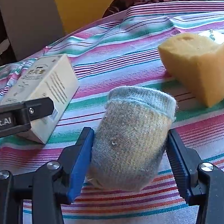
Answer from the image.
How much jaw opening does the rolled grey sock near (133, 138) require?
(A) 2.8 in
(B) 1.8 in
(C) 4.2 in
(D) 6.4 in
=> (B) 1.8 in
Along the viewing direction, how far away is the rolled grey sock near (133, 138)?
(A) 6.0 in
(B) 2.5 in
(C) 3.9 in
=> (C) 3.9 in
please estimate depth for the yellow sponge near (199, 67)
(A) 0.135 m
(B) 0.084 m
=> (A) 0.135 m
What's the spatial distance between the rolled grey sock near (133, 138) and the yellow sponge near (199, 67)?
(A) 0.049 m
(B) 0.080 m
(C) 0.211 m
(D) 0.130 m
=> (B) 0.080 m
